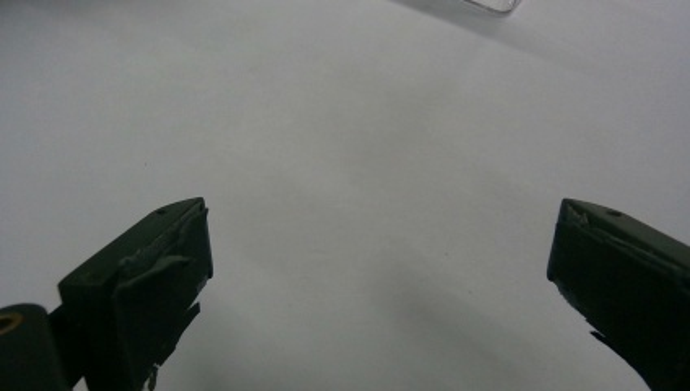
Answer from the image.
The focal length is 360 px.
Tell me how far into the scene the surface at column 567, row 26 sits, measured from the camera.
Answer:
0.205 m.
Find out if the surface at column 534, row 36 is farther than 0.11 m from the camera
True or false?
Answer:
True.
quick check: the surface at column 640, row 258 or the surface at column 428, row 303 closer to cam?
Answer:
The surface at column 640, row 258.
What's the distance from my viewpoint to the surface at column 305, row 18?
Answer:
0.222 m.
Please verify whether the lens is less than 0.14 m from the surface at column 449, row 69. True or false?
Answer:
False.
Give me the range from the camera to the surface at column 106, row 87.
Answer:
0.208 m.
